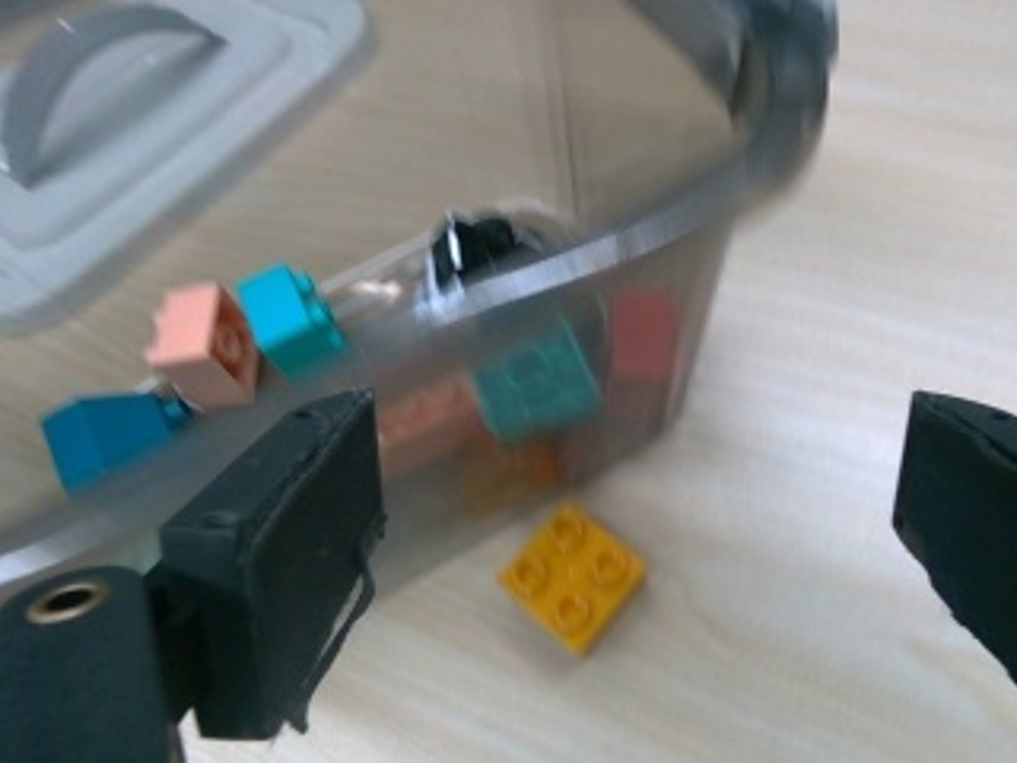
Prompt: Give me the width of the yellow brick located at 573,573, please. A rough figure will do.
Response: 3 cm.

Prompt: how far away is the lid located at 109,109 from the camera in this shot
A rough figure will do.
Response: 35 cm.

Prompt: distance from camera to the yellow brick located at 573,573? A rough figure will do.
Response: 20 cm.

